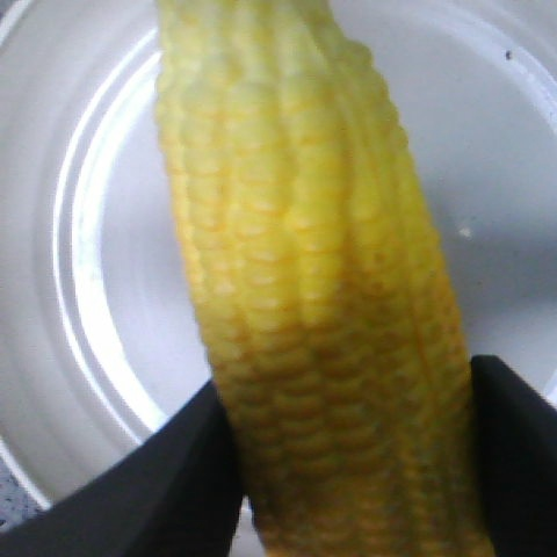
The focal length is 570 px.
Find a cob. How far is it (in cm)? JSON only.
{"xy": [323, 296], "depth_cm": 8.6}
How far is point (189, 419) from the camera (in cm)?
9.2
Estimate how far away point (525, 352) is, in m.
0.17
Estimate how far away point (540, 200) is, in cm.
15.4
